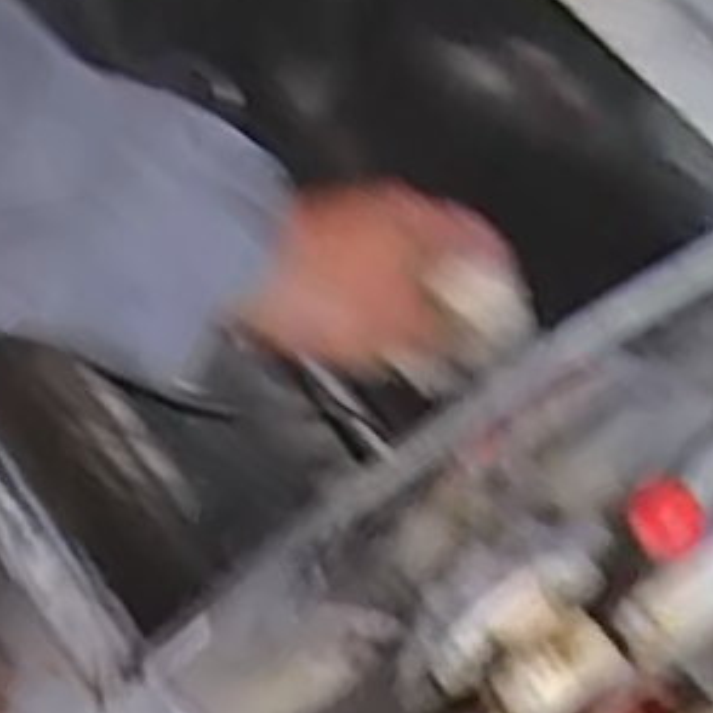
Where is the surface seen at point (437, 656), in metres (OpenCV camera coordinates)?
(0.039, 0.143, 0.745)

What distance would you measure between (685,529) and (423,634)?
0.186 m

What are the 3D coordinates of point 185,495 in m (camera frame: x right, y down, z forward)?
(-0.096, 0.078, 0.880)

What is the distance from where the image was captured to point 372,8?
0.952 metres

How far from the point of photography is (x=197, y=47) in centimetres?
85.0

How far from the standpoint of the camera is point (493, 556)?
0.734m

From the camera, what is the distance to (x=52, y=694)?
1.306 m

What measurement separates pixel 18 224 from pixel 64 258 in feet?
0.071

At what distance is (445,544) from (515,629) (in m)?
0.052

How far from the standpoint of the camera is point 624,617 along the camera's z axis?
0.778 m

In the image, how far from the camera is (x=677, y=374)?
74.9cm

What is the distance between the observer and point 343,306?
0.601 m

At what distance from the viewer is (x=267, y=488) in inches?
35.88

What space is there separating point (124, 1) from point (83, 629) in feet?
1.263

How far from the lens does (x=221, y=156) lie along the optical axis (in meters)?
0.570

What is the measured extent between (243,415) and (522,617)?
0.228 m

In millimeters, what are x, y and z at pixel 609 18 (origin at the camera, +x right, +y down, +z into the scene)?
(105, -140, 663)
